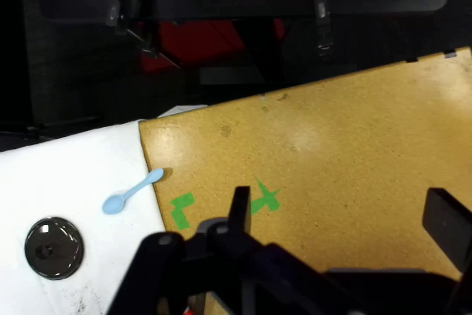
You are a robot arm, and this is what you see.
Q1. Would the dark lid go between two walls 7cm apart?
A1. Nope

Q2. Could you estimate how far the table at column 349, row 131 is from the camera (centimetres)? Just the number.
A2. 55.3

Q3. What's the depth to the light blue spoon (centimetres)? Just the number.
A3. 59.1

